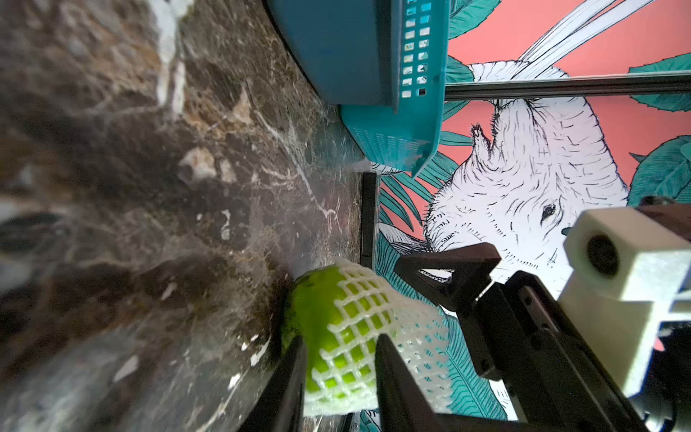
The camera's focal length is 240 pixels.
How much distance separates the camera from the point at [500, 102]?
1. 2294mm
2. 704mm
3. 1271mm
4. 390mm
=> 2.
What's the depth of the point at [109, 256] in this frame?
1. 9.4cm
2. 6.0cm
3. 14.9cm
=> 2.
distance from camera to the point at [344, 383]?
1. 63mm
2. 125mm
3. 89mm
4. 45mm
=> 2.
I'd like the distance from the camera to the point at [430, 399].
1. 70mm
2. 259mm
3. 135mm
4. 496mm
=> 3.
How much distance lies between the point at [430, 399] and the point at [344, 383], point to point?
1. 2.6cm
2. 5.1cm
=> 2.
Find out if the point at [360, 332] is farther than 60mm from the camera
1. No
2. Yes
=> 2.
